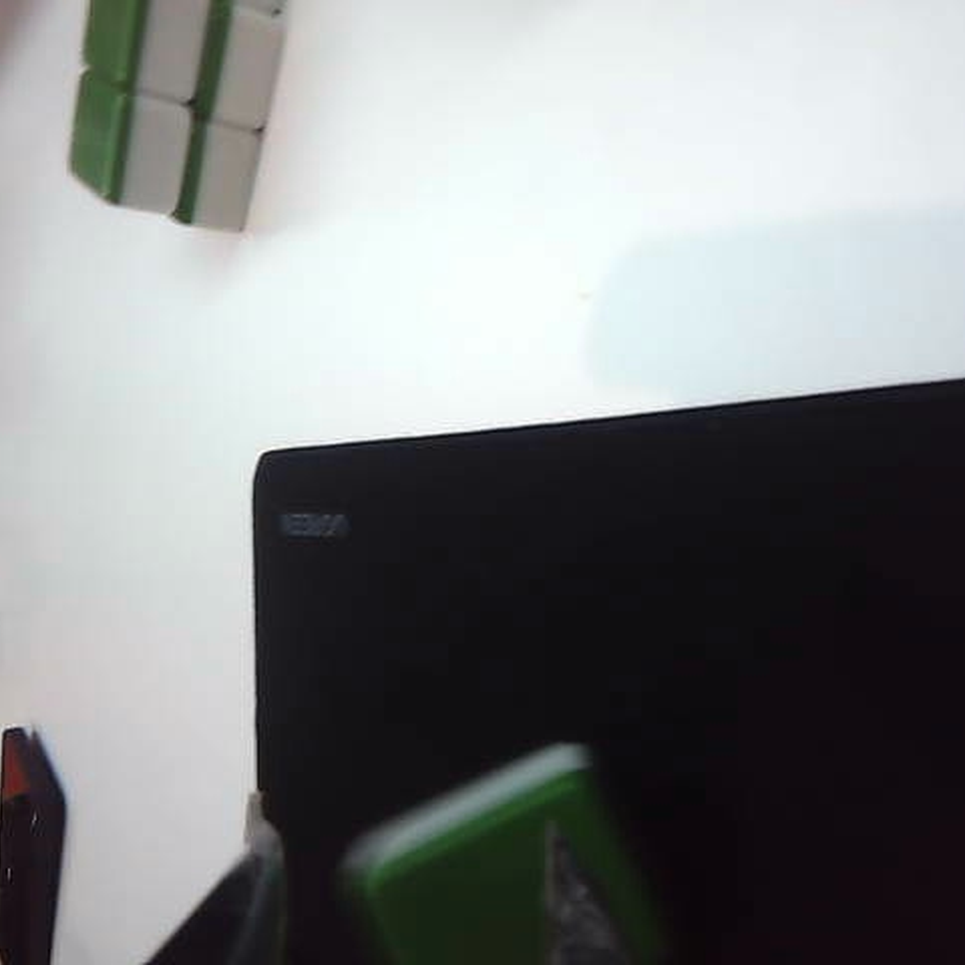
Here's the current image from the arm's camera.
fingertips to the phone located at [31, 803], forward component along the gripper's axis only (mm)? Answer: approx. 243 mm
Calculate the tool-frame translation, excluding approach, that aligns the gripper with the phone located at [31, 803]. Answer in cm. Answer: 22.8 cm left, 29.9 cm down
